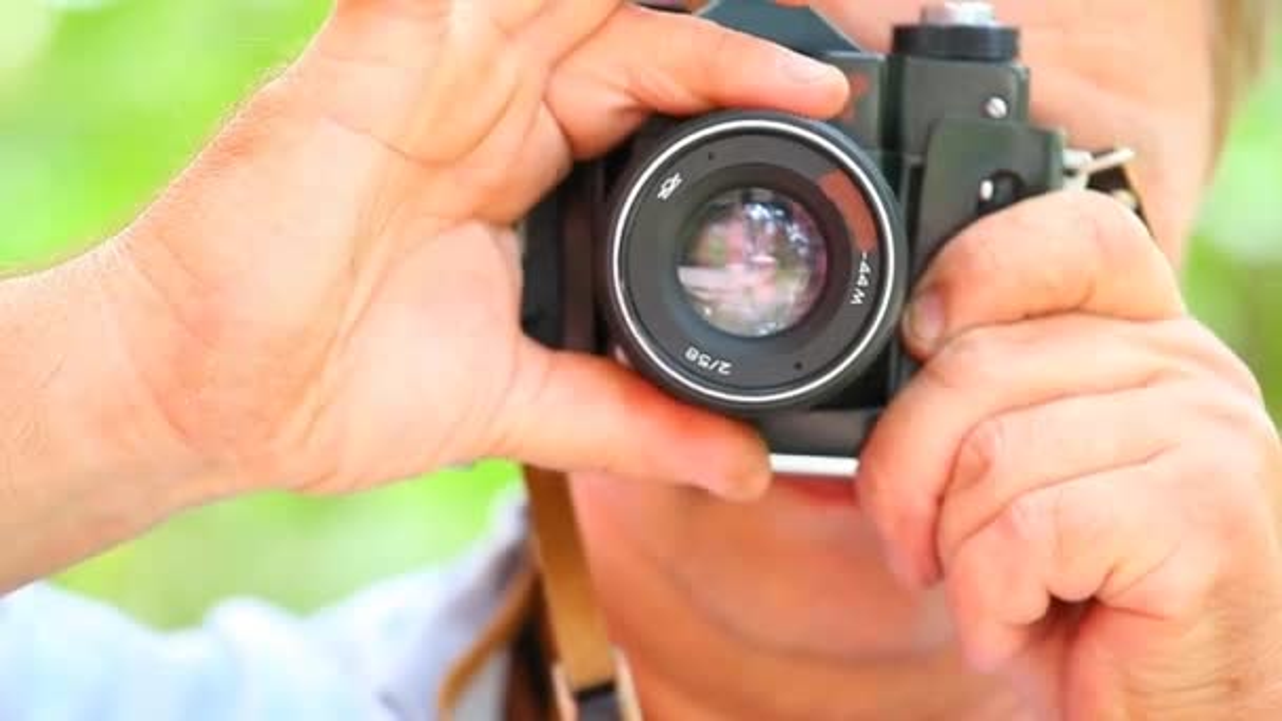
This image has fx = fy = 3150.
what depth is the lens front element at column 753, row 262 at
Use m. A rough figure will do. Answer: 0.64 m
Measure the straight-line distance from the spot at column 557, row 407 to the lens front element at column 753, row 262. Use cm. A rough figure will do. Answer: 5 cm
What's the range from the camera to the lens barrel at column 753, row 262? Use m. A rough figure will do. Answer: 0.64 m
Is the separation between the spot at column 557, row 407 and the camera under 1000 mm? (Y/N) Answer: Y
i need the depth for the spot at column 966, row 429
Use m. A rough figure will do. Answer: 0.65 m
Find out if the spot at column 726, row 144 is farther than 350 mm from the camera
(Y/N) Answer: Y
